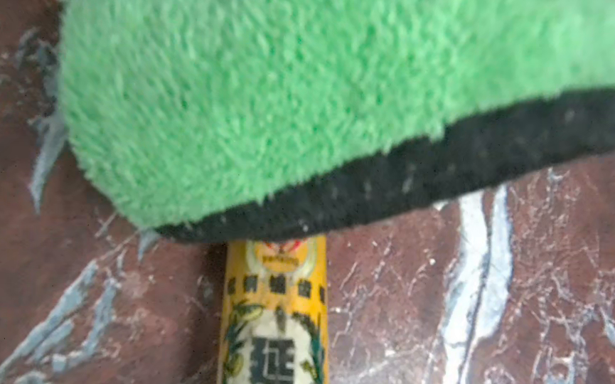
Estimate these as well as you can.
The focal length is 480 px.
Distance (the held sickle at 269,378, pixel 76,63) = 0.06 m
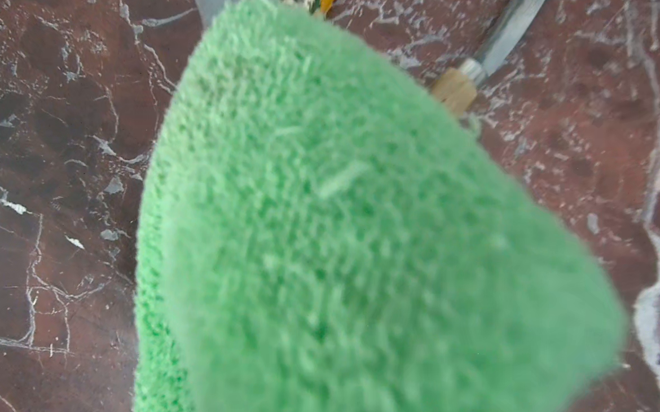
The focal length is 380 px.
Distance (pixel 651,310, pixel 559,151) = 0.09 m
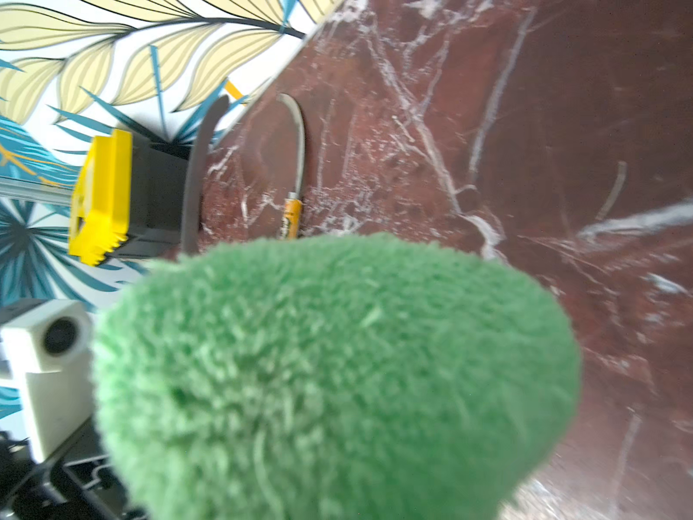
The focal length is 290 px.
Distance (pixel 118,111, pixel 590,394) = 0.71 m
